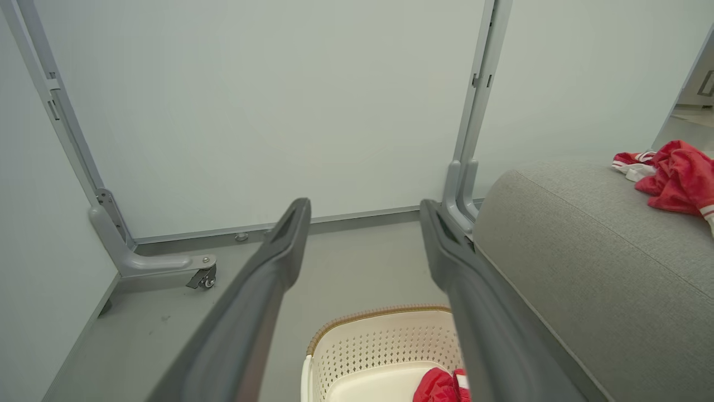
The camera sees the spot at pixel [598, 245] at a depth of 42 cm.
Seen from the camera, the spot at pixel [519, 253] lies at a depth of 55 cm.
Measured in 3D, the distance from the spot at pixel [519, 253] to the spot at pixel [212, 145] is 73 cm.
